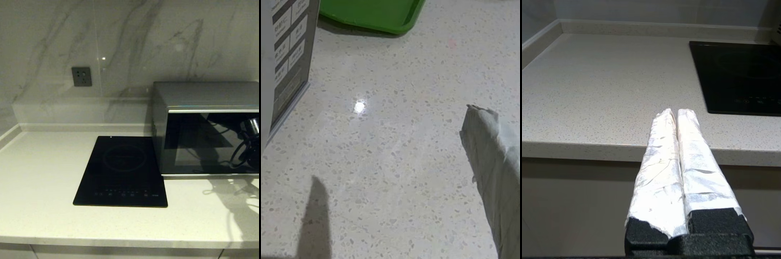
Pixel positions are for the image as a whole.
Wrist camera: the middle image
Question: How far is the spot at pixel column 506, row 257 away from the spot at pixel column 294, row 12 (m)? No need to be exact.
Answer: Around 0.15 m

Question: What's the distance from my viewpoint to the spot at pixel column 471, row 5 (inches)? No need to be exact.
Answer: Around 17 in

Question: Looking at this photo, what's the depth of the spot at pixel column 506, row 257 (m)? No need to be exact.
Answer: Around 0.10 m

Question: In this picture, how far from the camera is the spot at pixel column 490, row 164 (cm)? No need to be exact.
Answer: Around 11 cm

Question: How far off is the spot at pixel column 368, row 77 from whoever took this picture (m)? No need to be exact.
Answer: Around 0.34 m

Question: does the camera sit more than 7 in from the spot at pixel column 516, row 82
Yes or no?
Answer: Yes

